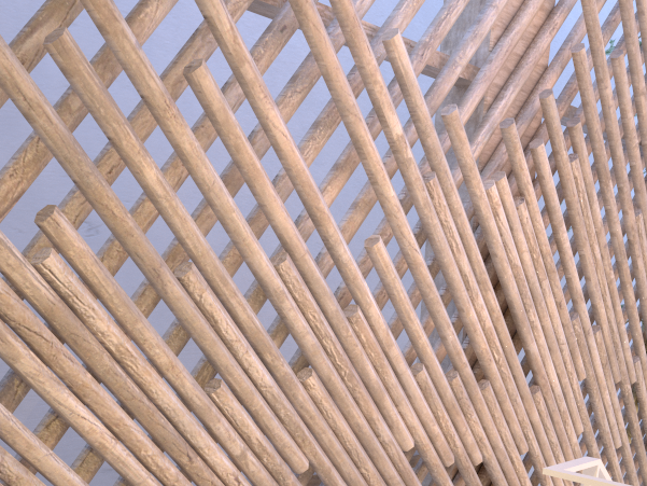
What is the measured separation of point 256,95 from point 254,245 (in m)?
0.20

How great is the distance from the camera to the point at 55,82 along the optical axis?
311 centimetres

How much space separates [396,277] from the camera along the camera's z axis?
1.79 m

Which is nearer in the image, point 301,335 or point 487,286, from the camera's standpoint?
point 301,335

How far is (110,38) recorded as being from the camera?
1350 mm

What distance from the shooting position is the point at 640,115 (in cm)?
257

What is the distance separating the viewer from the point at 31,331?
4.02 ft

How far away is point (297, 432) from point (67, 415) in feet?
1.51

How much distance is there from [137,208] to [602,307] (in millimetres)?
1461

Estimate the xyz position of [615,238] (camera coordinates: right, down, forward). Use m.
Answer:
(0.77, -0.02, 2.53)

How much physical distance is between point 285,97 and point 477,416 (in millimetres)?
796

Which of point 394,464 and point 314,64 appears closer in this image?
point 314,64

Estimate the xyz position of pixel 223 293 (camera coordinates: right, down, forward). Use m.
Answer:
(-0.15, 0.07, 1.48)

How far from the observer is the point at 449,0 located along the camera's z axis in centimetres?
201

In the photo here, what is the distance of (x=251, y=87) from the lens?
152 cm

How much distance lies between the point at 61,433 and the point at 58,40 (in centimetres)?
47

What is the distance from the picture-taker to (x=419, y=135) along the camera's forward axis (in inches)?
73.4

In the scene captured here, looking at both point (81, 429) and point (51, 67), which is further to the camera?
point (51, 67)

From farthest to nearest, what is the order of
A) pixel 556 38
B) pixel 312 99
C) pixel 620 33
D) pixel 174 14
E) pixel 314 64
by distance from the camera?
pixel 620 33, pixel 556 38, pixel 312 99, pixel 174 14, pixel 314 64

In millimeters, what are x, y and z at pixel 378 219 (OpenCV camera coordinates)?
(225, -89, 4020)

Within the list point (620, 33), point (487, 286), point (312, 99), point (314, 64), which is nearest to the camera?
point (314, 64)

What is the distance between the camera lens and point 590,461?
3.86 feet

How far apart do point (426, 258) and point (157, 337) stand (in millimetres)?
989
